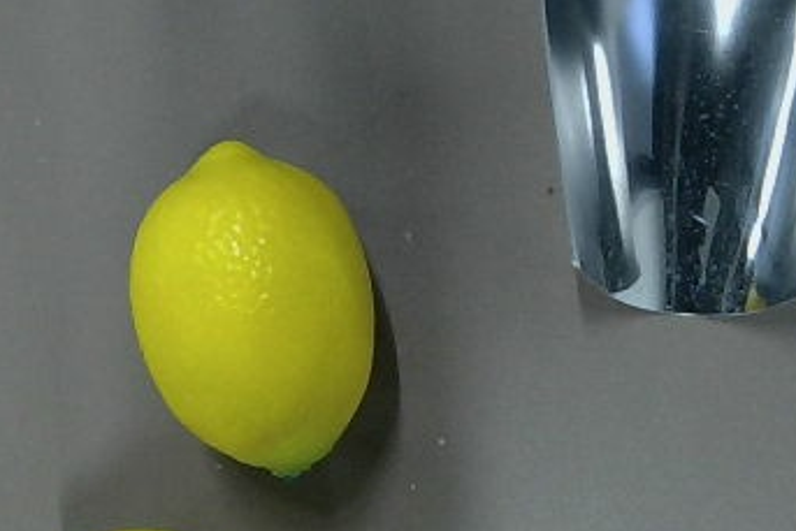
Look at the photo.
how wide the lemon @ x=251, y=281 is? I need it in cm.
roughly 7.0 cm
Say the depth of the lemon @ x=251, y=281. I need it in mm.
roughly 274 mm
